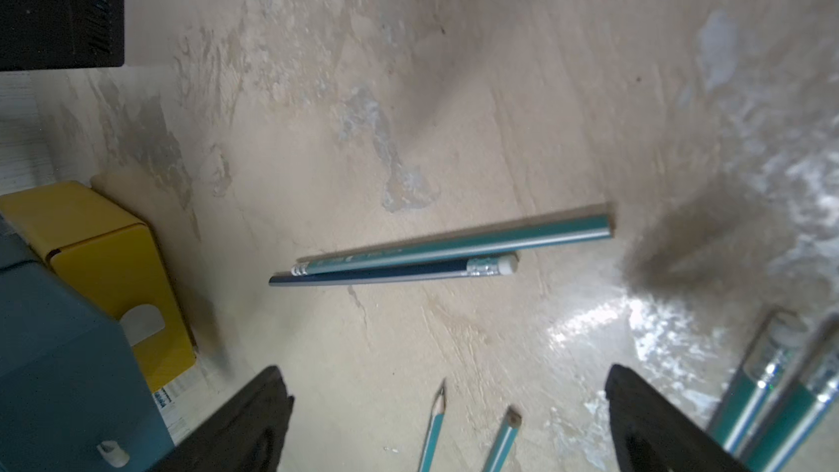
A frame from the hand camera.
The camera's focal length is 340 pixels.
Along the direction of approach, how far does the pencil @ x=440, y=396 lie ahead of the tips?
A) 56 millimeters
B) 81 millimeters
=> A) 56 millimeters
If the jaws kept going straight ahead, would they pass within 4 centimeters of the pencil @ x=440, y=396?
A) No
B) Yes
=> A) No
